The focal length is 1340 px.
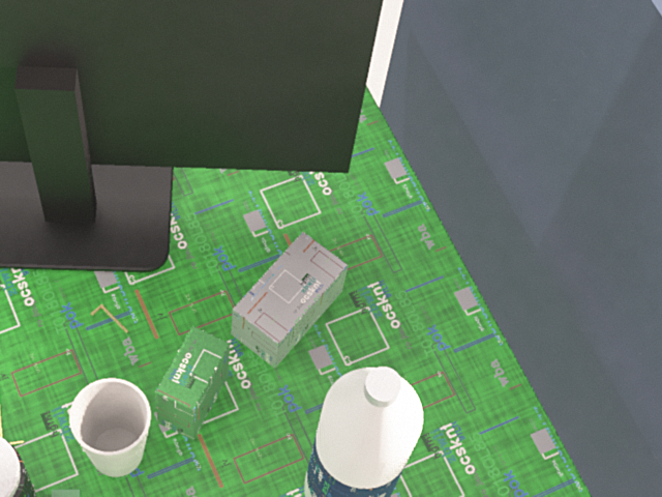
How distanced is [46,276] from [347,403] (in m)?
0.462

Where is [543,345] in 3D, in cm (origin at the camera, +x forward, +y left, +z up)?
(169.3, -26.7, -12.2)

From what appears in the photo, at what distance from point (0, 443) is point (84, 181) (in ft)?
0.989

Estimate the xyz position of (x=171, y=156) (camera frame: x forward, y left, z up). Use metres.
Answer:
(1.400, 0.167, 0.096)

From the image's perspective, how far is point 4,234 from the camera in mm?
1462

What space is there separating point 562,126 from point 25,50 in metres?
0.567

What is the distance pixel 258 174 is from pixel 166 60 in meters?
0.315

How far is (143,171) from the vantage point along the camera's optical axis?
4.956ft

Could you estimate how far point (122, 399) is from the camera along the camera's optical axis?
1.324 m

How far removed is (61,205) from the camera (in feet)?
4.720

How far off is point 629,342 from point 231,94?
1.700 ft

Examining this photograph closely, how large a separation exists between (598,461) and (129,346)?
61.3cm

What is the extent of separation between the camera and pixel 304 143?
137.7 centimetres

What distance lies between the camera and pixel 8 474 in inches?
47.85

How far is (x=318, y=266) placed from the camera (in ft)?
4.630

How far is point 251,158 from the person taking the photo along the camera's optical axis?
4.610 feet

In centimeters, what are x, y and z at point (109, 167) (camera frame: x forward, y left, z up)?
(150.9, 25.0, 9.2)

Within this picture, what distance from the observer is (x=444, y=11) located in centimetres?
161.1
